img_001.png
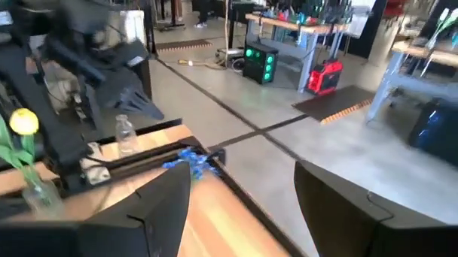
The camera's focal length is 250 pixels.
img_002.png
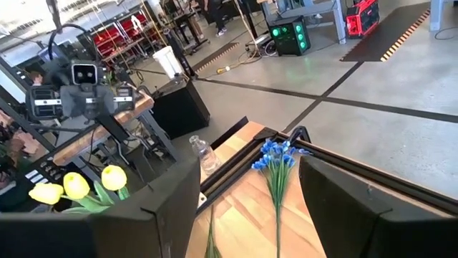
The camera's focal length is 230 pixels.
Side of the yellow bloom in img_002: left.
